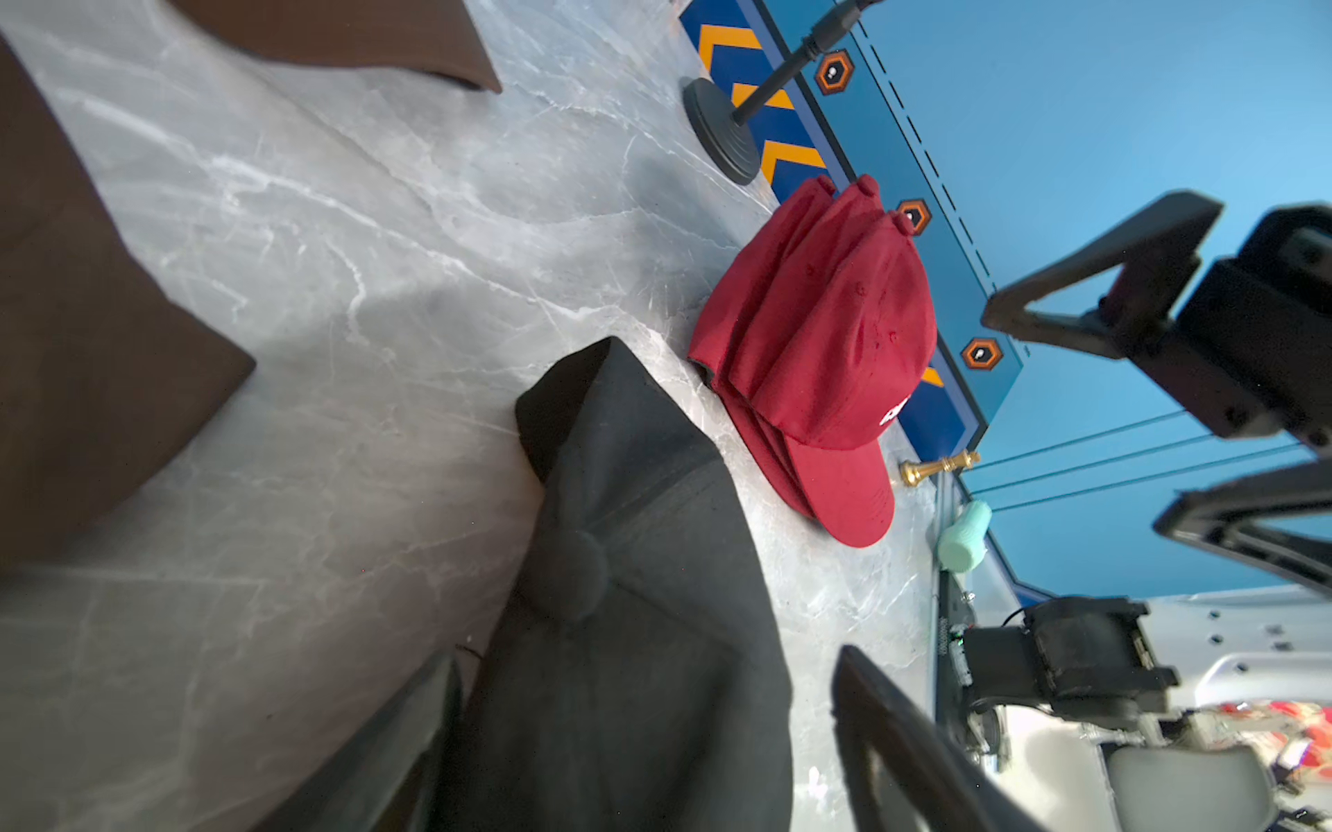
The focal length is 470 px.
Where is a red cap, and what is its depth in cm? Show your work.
Pixel: (812, 344)
Opposite edges: (699, 321), (921, 376)
Size in the image = sqrt((921 - 699)**2 + (376 - 321)**2) = 229 px
Physical size ~ 15.7 cm
Depth = focal length * physical size / size in the image = 470 * 15.7 / 229 = 32.2 cm
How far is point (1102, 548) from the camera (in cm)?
65.9
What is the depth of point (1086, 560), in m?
0.676
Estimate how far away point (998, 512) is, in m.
0.708
